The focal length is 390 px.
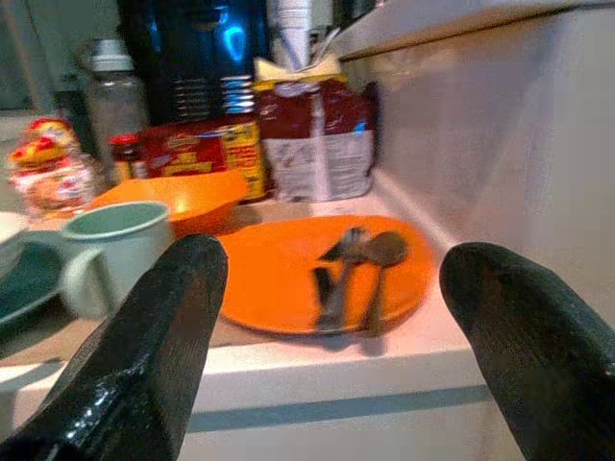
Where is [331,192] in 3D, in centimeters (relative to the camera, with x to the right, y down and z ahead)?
(3.3, -4.8, 55.1)

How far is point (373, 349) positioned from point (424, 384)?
4.0 centimetres

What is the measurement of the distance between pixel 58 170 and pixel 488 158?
1.841 feet

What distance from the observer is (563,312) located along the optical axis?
0.215ft

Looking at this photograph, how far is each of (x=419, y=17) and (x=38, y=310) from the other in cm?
37.2

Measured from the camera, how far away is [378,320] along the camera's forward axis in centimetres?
27.3

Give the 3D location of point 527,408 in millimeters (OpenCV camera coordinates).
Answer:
(41, 34, 72)

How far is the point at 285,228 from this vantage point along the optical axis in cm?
43.1

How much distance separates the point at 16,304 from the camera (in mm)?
307

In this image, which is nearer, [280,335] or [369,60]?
[280,335]

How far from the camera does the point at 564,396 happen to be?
0.062m

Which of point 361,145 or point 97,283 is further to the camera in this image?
point 361,145

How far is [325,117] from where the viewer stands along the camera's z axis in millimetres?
521

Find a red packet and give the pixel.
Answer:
(202, 150)

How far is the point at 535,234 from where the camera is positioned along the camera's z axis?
8.65 inches

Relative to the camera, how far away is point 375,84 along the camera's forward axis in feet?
1.769

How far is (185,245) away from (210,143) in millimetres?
482

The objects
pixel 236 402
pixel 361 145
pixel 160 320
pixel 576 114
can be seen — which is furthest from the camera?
pixel 361 145
